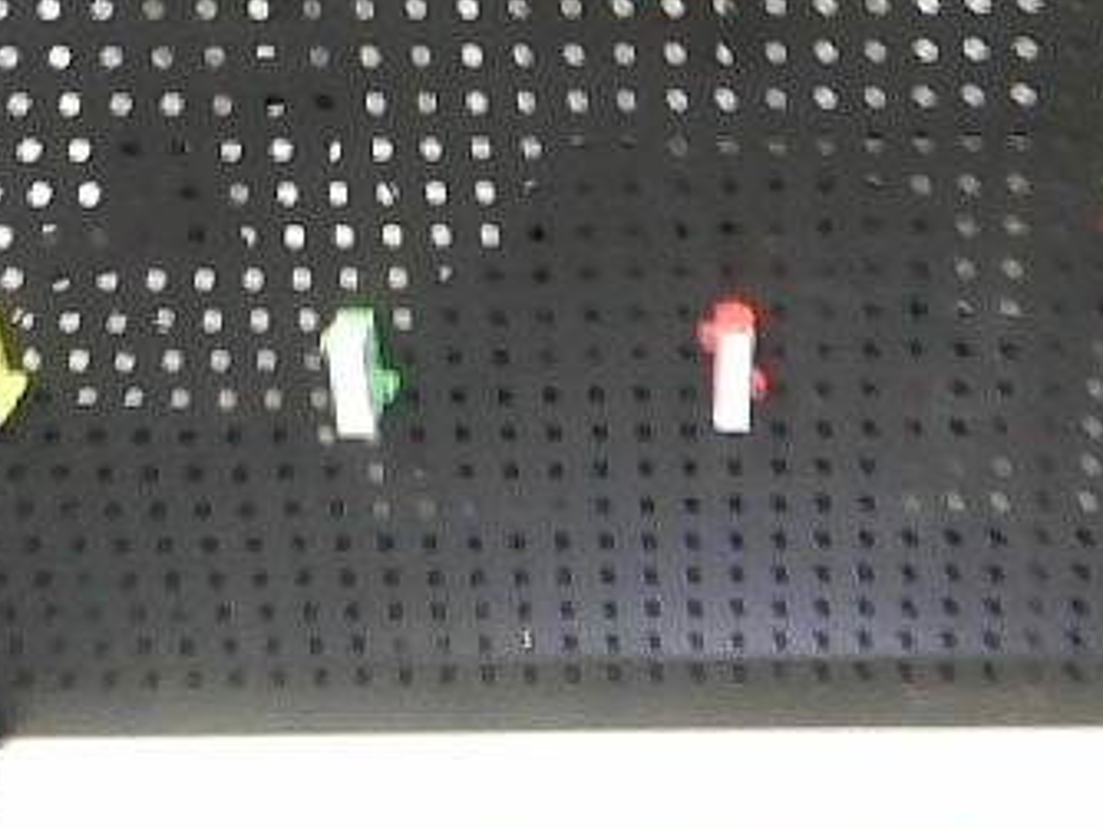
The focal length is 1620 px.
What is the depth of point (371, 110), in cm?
52.0
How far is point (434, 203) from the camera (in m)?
0.534
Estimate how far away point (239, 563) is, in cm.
60.5
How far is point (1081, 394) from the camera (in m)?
0.572
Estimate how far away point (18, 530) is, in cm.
59.4
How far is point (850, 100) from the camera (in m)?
0.523
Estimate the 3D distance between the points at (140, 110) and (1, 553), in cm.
19.6
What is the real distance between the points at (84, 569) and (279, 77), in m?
0.224
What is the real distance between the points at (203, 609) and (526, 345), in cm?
17.4
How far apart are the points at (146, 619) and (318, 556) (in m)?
0.077
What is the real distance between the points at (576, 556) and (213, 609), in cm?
14.1
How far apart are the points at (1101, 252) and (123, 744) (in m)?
0.425
